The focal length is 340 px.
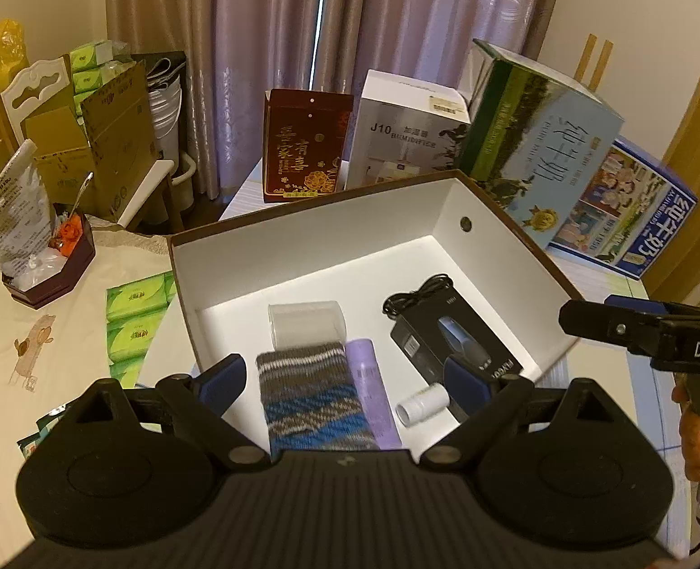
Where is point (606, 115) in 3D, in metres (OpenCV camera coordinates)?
(0.321, -0.207, 0.288)

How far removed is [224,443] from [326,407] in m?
0.229

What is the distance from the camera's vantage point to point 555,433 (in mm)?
60

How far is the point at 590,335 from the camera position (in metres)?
0.140

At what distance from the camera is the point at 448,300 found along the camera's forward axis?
0.353m

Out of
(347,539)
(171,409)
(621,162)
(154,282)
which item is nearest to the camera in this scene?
(347,539)

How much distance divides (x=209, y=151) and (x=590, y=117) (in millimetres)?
1457

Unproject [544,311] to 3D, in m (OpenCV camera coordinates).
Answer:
(0.221, 0.031, 0.337)

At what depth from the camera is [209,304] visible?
0.347 m

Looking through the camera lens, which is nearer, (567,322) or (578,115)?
(567,322)

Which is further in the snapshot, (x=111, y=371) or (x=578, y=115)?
(x=111, y=371)

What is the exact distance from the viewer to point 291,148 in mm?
408

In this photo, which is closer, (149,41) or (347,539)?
(347,539)

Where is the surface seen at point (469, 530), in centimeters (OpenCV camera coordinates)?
(1.9, 3.9, 4.0)

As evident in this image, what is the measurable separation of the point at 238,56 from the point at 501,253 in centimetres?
127.7

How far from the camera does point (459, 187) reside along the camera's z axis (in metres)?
0.397

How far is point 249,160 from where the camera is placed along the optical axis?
143.6 centimetres

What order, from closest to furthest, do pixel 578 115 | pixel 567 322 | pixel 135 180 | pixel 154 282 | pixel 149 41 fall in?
1. pixel 567 322
2. pixel 578 115
3. pixel 154 282
4. pixel 135 180
5. pixel 149 41

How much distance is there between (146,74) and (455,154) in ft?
3.469

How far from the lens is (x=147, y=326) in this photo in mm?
506

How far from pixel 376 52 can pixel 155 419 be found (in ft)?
4.334

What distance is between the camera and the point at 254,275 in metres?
0.350

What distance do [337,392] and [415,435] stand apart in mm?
90
